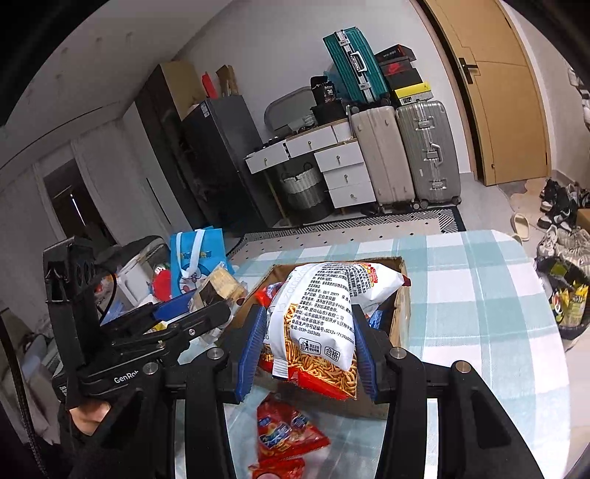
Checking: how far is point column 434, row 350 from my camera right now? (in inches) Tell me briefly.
About 8.7 inches from the camera.
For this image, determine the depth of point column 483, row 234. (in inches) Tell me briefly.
13.6 inches.
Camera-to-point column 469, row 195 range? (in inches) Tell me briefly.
Roughly 57.3 inches.
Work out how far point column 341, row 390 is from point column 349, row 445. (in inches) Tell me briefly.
5.9 inches
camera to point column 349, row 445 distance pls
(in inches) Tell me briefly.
That's 6.6 inches.
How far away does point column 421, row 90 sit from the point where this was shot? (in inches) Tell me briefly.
45.3 inches from the camera.
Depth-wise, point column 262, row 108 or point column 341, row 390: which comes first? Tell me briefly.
Point column 341, row 390 is nearer.
